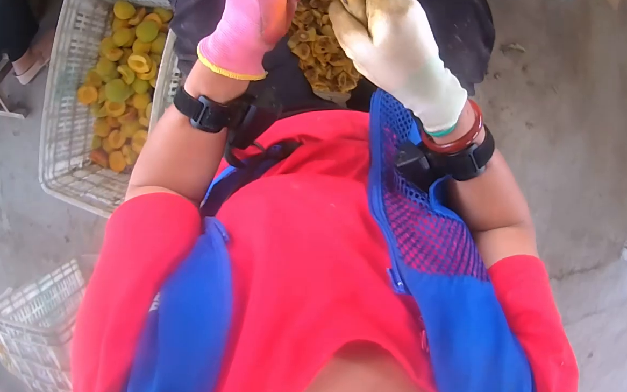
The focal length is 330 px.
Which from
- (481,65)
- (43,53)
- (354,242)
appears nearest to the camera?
(354,242)

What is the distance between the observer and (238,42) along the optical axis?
25.3 cm

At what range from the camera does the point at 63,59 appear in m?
0.595

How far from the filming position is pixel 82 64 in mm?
679

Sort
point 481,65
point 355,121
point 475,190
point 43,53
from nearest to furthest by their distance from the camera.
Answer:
point 475,190 → point 355,121 → point 481,65 → point 43,53

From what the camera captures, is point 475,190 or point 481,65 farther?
point 481,65

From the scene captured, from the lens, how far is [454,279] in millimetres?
233

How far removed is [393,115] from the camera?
0.381 m

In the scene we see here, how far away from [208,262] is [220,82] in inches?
6.83

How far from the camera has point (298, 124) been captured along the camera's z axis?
0.416 meters

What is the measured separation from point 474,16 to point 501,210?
34.2cm

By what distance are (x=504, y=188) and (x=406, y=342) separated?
0.211m

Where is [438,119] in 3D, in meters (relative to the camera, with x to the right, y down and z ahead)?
(0.108, -0.064, 0.265)

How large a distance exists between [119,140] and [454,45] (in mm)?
915

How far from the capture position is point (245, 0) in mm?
226

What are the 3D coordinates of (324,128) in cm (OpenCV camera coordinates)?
(1.4, -8.5, 41.0)

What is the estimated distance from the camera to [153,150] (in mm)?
319

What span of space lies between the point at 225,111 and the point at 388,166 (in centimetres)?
18.1

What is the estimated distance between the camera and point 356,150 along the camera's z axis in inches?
14.13

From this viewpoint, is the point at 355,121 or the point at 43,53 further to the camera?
the point at 43,53

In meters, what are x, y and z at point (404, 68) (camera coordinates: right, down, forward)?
(0.075, -0.102, 0.245)

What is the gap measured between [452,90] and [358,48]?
9.4 cm
